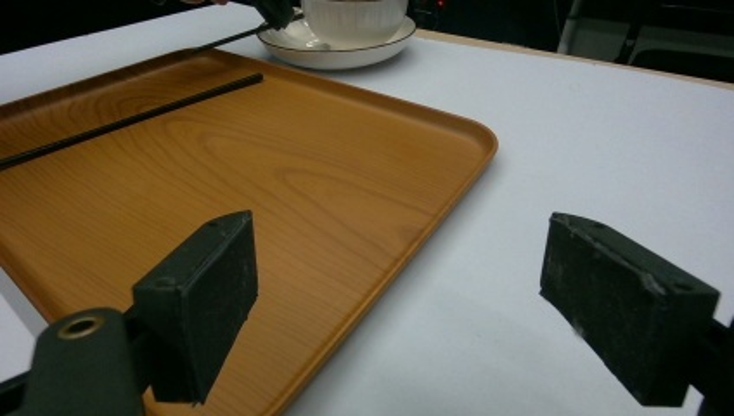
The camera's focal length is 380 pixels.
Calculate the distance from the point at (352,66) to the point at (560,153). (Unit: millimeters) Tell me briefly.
Roughly 217 millimeters in a straight line.
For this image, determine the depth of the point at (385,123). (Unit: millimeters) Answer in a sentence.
It's about 309 millimeters away.
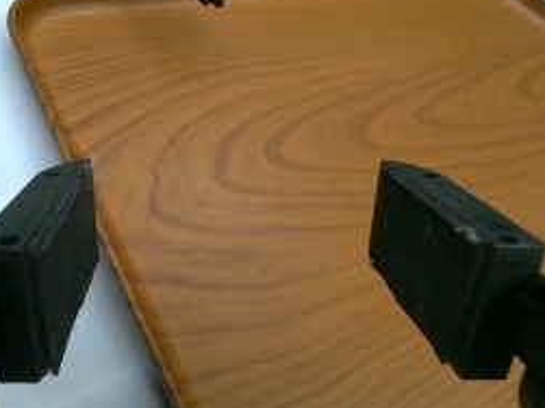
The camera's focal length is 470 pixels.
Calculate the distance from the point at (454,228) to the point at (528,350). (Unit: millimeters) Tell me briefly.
Roughly 20 millimeters in a straight line.
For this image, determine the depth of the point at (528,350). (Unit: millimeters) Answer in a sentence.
It's about 76 millimeters away.
